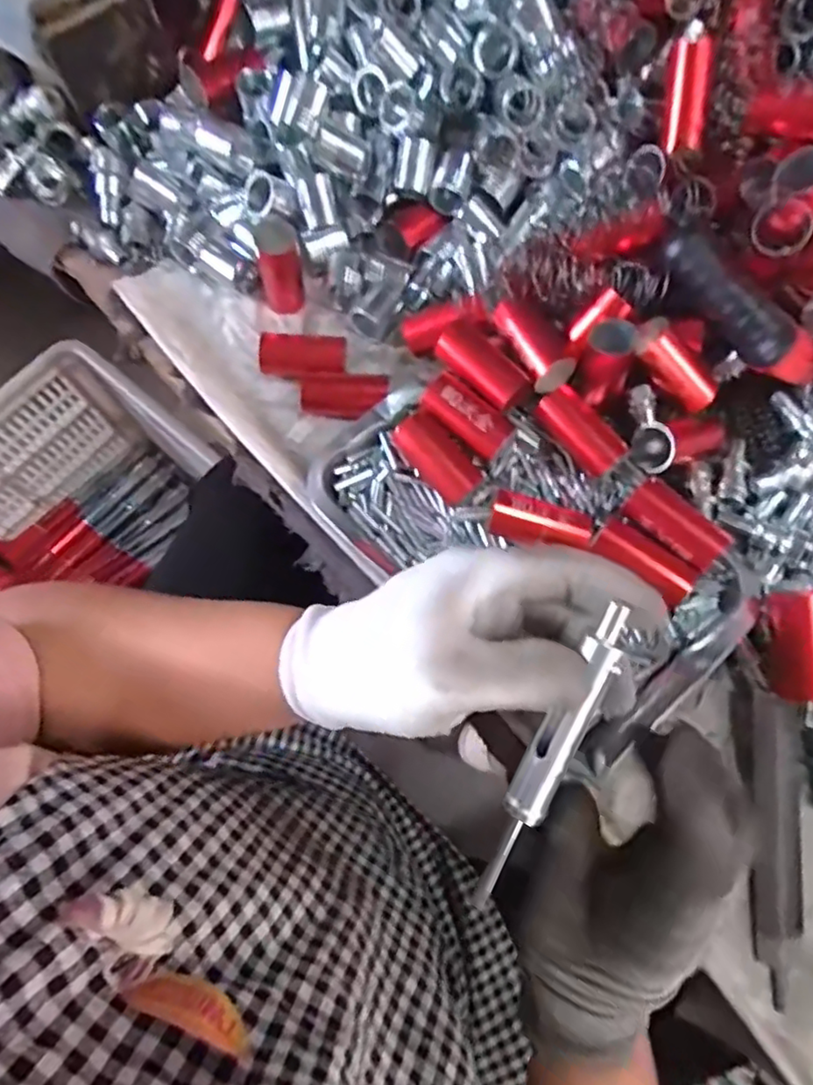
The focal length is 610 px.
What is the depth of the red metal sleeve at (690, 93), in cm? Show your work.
Endpoints: (685, 35), (674, 154)
Actual span ~ 7.8 cm
Span in pixels = sqrt((685 - 674)**2 + (154 - 35)**2) = 120 px
Distance = focal length * actual span / span in pixels = 610 * 7.8 / 120 = 39.6 cm
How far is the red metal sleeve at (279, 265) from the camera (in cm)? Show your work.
Endpoints: (274, 216), (285, 315)
Actual span ~ 7.1 cm
Span in pixels = sqrt((285 - 274)**2 + (315 - 216)**2) = 100 px
Distance = focal length * actual span / span in pixels = 610 * 7.1 / 100 = 43.3 cm
